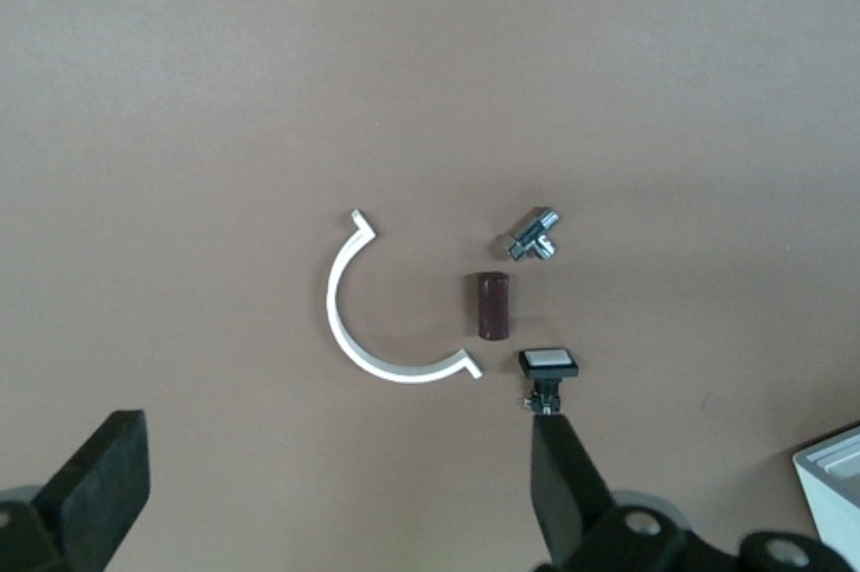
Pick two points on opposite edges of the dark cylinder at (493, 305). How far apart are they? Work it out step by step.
Actual size ≈ 6.3 cm
Edges: (492, 272), (494, 338)
Apparent size = √((494 − 492)² + (338 − 272)²) = 66 px
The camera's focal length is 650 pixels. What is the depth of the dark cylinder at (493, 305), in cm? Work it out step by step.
Depth = focal length × actual size / apparent size = 650 × 6.3 / 66 = 62.0 cm
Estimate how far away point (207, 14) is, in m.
0.589
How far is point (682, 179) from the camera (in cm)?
63.1
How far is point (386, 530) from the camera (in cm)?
67.3
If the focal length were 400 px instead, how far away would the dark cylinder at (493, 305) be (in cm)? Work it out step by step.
Depth = focal length × actual size / apparent size = 400 × 6.3 / 66 = 38.2 cm
